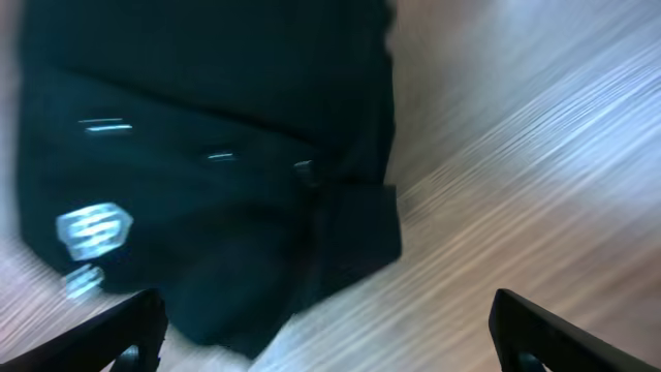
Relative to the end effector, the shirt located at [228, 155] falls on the left.
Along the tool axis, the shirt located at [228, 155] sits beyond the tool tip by 4.3 inches.
